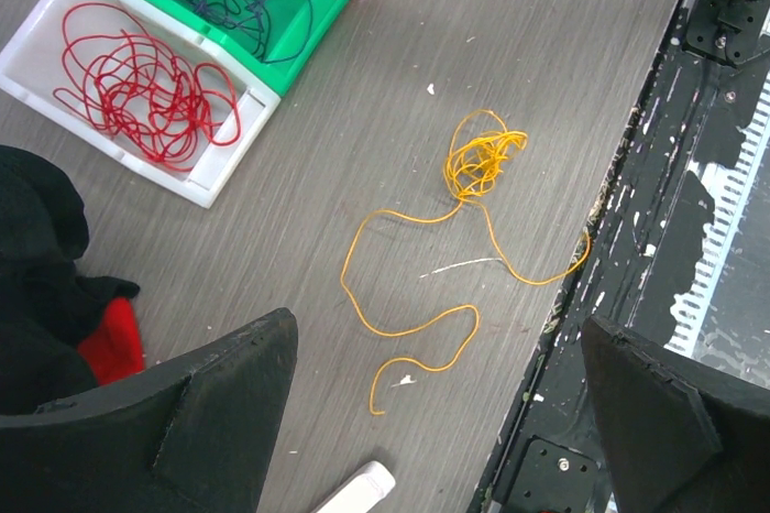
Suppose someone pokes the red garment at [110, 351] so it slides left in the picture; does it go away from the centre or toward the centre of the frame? away from the centre
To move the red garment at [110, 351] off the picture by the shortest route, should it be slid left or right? left
